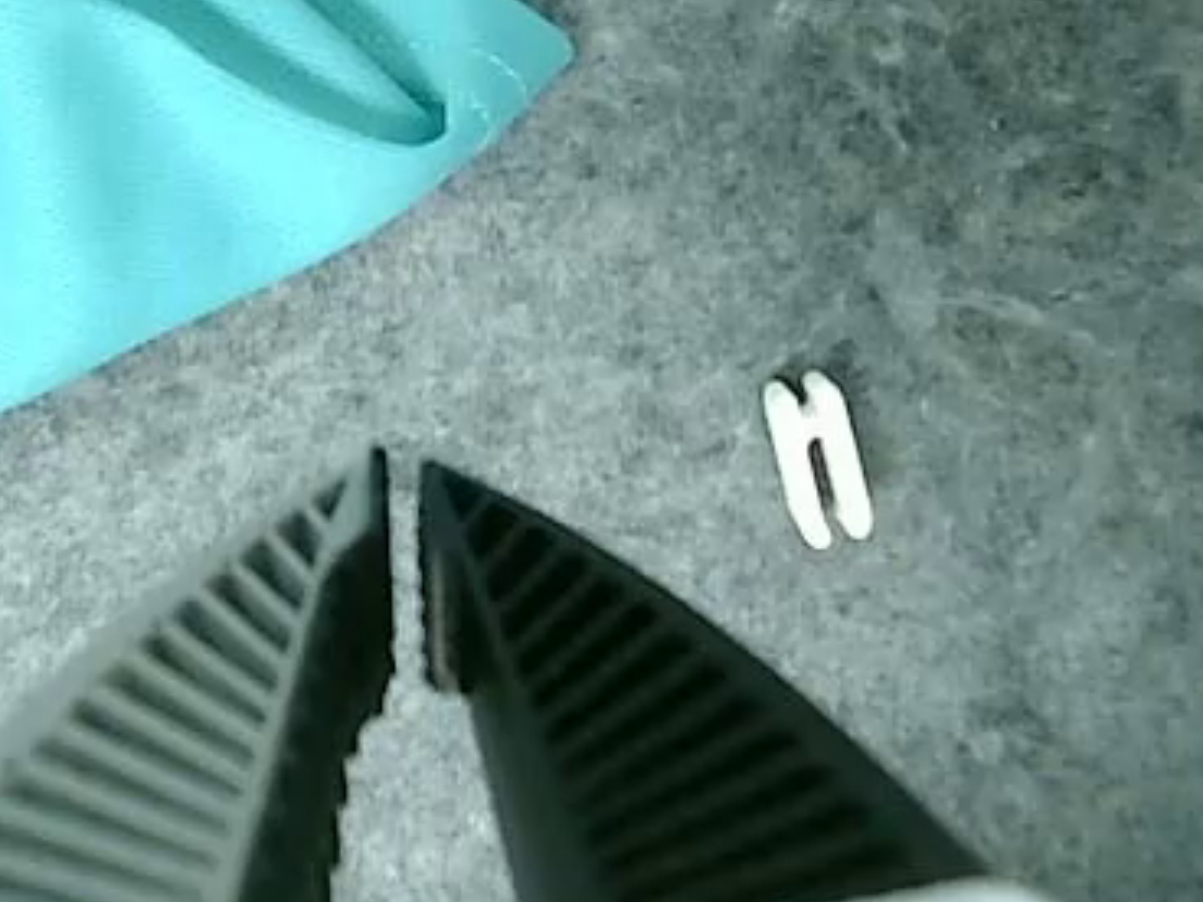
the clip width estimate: 1.0 centimetres
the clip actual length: 1.9 centimetres
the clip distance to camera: 18.7 centimetres
